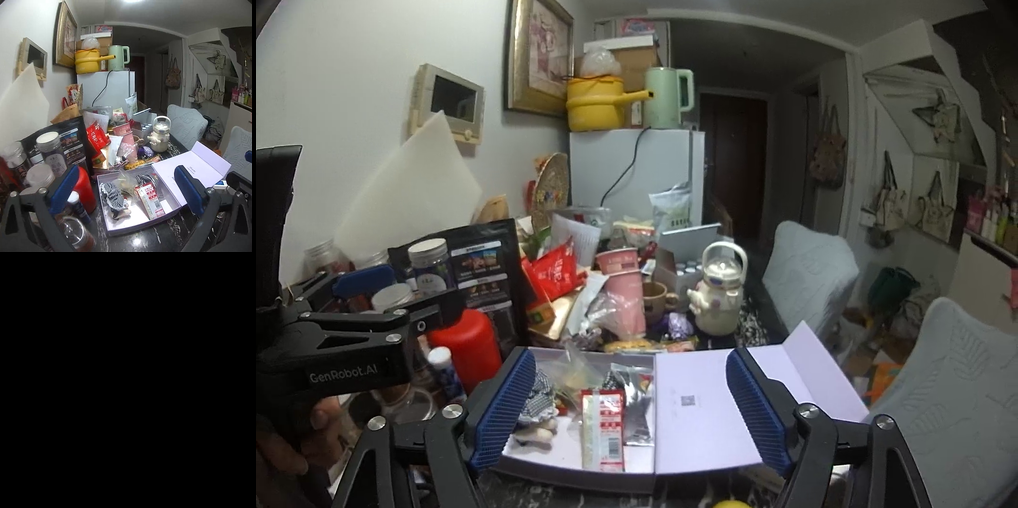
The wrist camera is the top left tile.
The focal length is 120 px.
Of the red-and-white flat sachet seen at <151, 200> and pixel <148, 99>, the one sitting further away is pixel <148, 99>.
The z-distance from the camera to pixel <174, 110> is 0.909 m.
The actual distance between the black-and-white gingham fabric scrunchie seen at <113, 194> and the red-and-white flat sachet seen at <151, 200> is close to 0.123 m.
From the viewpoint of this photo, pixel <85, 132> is 0.382 m away.
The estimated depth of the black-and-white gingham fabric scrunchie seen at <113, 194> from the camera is 0.313 m.
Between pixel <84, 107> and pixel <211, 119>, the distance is 2.221 m.
